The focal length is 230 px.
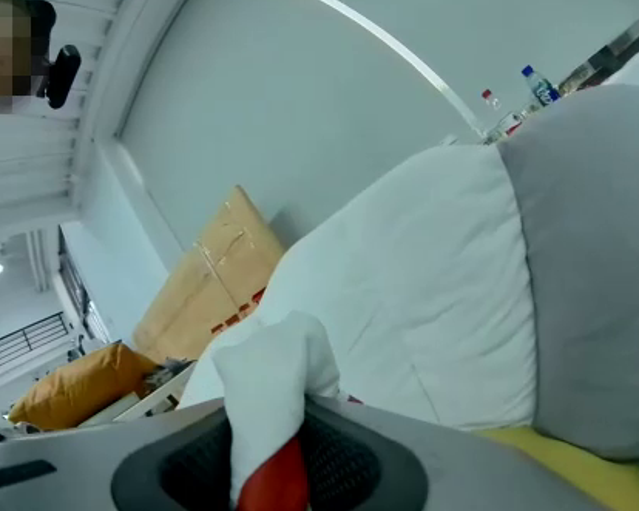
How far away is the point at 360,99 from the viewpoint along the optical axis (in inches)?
39.83

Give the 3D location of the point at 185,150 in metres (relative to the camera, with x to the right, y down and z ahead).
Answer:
(-0.920, -0.783, 1.437)

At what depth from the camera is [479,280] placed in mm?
229

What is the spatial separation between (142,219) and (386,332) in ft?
6.386

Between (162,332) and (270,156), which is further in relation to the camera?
(162,332)

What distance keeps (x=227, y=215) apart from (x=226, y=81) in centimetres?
90.3

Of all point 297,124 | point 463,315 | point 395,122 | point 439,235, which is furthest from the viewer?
point 297,124

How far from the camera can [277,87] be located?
112.3 cm

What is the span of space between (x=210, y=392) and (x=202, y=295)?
108.7 centimetres

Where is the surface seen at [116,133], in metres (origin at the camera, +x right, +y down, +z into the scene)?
(-1.957, -1.317, 1.686)

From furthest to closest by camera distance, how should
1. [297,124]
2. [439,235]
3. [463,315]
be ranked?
[297,124] → [439,235] → [463,315]

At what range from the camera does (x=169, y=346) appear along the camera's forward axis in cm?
159.6

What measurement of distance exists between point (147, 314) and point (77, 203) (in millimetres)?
1914

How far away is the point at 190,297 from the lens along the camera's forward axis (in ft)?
4.383

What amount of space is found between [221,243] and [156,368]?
0.704 metres

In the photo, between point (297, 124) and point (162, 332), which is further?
point (162, 332)

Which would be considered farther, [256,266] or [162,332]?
[162,332]

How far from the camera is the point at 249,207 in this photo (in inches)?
41.28

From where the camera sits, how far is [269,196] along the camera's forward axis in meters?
1.291

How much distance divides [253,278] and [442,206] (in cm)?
96.9

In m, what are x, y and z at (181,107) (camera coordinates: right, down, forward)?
(-0.942, -1.114, 1.370)

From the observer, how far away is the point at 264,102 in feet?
3.831

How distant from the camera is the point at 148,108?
1492mm
